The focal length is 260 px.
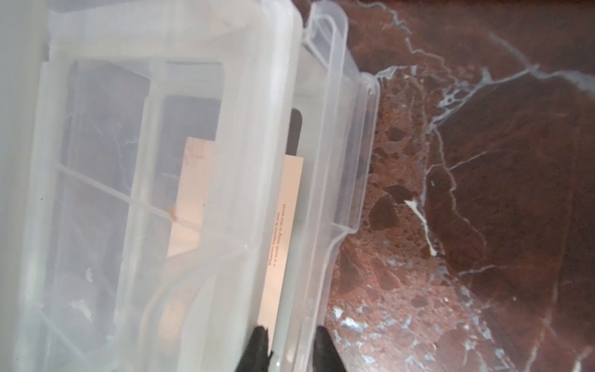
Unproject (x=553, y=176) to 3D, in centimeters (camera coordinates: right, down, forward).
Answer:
(10.3, -0.4, 11.0)

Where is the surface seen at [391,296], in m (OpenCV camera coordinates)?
(0.047, 0.053, 0.136)

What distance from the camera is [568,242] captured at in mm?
108

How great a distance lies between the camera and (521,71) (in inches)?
4.54

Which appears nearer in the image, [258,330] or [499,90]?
[258,330]

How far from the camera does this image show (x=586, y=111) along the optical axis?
0.349 ft

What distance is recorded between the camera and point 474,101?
0.123 metres

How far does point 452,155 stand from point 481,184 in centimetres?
1.7

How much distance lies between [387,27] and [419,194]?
8.2 cm

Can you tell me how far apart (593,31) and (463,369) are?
13.9 centimetres

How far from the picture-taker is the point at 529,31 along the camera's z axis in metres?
0.114

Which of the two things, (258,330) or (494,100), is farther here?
(494,100)

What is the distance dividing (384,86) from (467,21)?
0.042m

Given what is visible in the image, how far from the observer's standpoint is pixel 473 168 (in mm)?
122

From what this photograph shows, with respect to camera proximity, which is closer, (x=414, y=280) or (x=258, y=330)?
(x=258, y=330)

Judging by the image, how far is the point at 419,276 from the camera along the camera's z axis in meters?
0.131

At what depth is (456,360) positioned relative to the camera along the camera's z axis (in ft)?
0.405

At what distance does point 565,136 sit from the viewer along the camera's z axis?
0.357ft

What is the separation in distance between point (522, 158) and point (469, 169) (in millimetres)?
19

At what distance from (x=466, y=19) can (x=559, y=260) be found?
0.104 m

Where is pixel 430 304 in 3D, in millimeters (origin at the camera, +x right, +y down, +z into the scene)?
(63, 53, 129)
